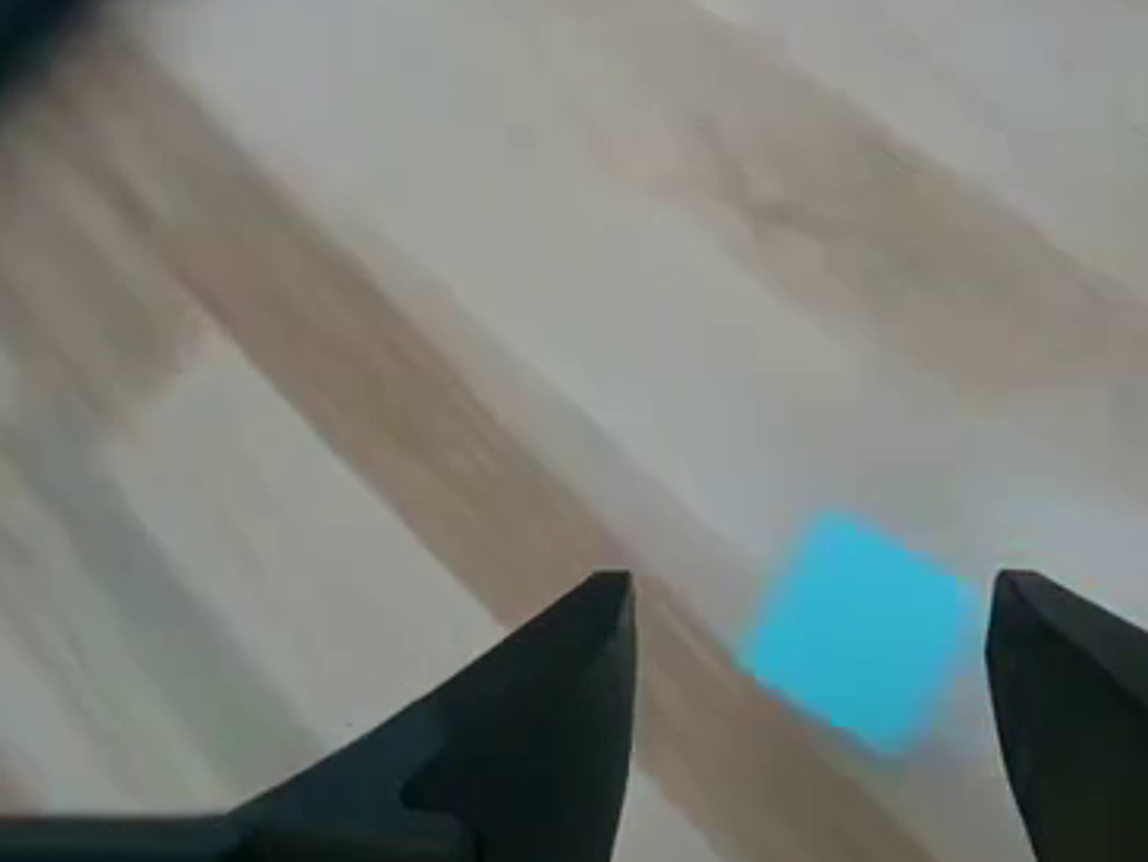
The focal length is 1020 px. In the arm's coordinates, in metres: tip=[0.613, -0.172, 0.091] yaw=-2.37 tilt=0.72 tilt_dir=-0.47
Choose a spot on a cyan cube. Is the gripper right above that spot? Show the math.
Cyan cube: pixel (863, 630)
Spot straight below the gripper: (881, 671)
Offset right in the image ≈ -0.003 m
Offset up in the image ≈ 0.007 m
Image right, in the arm's axes = (cos(yaw), sin(yaw)) = (cos(-2.37), sin(-2.37)) = (-0.717, -0.697)
Image up, in the arm's axes = (-sin(yaw), cos(yaw)) = (0.697, -0.717)
Move = offset right × image right + offset up × image up = -0.003 × (-0.717, -0.697) + 0.007 × (0.697, -0.717) = (0.007, -0.003) m
New position = tip + move = (0.613, -0.172) + (0.007, -0.003) = (0.620, -0.175) m
Length of the move = √(0.007² + (-0.003)²) = 0.008 m
Lined up (within 0.02 m)? 0.008 < 0.02, so yes
